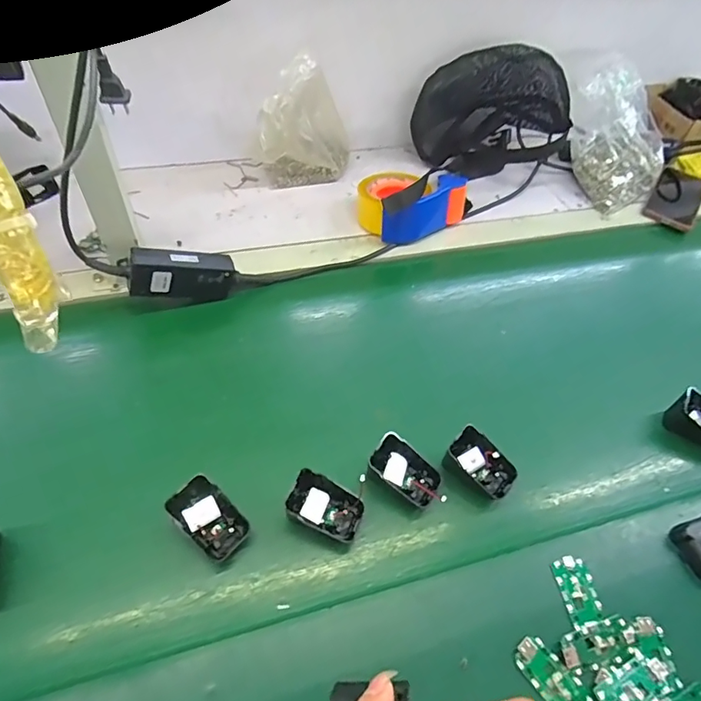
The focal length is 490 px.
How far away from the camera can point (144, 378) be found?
0.525 metres

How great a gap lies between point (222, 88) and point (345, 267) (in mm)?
326

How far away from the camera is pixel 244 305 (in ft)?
1.977

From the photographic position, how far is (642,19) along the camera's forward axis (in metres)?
1.217

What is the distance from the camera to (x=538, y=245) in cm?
70.5

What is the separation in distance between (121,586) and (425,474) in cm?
29.4

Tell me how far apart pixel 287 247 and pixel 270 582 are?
431mm

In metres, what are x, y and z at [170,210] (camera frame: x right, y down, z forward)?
(-0.264, -0.206, 0.713)

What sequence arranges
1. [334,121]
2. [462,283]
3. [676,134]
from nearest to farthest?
[462,283] < [334,121] < [676,134]

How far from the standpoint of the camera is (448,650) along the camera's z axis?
38.5 cm

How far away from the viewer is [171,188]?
0.744 m

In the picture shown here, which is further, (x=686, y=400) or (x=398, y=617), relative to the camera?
(x=686, y=400)

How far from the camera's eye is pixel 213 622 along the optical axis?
0.390 m

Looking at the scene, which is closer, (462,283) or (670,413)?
(670,413)

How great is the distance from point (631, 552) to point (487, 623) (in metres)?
0.159

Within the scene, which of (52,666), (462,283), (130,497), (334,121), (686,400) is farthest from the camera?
(334,121)

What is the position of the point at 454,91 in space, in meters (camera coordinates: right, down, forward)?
(0.167, -0.416, 0.778)

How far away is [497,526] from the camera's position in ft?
1.490

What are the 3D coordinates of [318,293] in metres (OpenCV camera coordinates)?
(-0.041, -0.074, 0.629)

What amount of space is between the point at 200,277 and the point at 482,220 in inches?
16.94

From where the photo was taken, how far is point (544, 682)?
1.249ft

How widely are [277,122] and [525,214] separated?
1.327 ft
